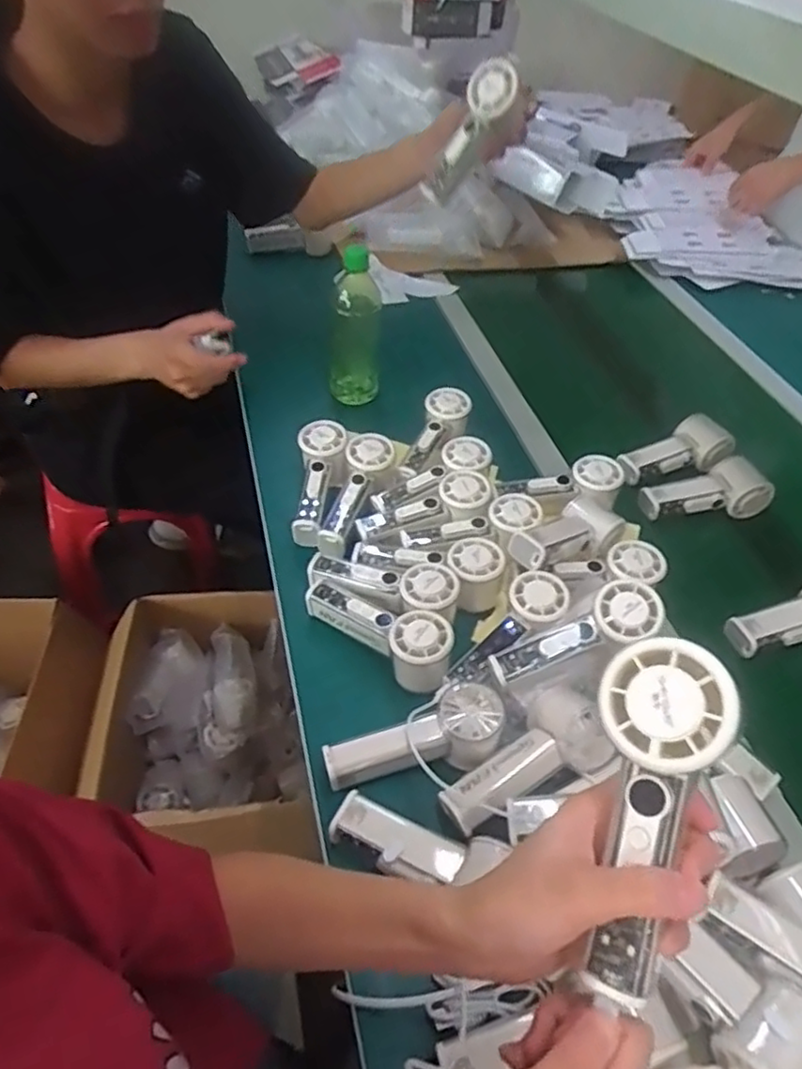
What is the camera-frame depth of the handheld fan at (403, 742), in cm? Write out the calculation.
Opposite edges: (323, 756), (505, 719)
Actual size across the view ~ 15.5 cm
Apparent size = sqrt((505 - 323)**2 + (756 - 719)**2) = 186 px
Focal length ~ 670 px
Depth = focal length * actual size / apparent size = 670 * 15.5 / 186 = 55.8 cm
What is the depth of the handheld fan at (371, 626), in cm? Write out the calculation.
Opposite edges: (307, 606), (453, 648)
Actual size across the view ~ 14.5 cm
Apparent size = sqrt((453 - 307)**2 + (648 - 606)**2) = 152 px
Depth = focal length * actual size / apparent size = 670 * 14.5 / 152 = 63.9 cm
